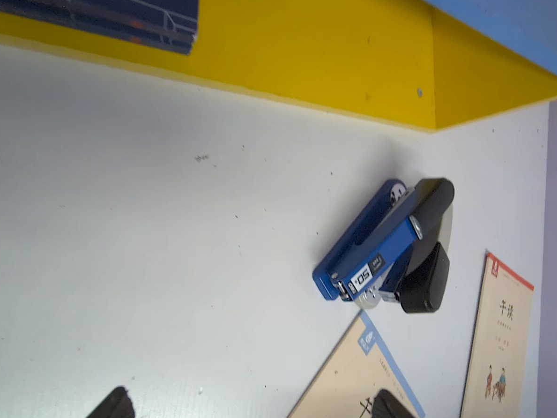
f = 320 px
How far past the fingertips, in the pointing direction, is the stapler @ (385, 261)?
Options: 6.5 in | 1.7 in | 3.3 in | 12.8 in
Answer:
6.5 in
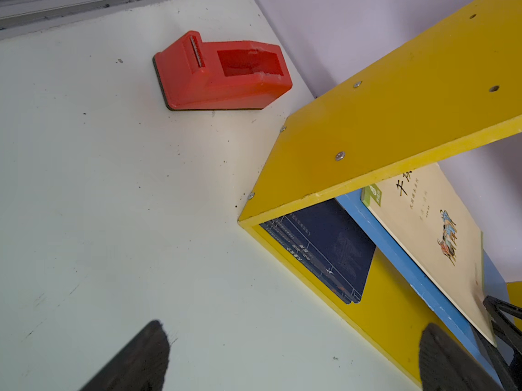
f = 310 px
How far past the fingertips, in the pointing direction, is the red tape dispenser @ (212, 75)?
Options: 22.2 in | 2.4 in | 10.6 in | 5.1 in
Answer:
10.6 in
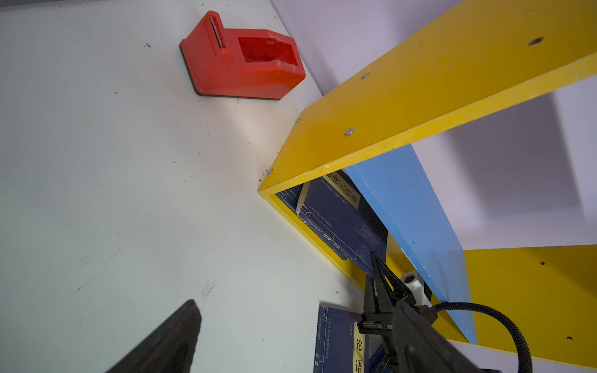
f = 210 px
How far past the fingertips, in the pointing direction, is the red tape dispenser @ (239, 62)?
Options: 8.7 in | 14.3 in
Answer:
8.7 in
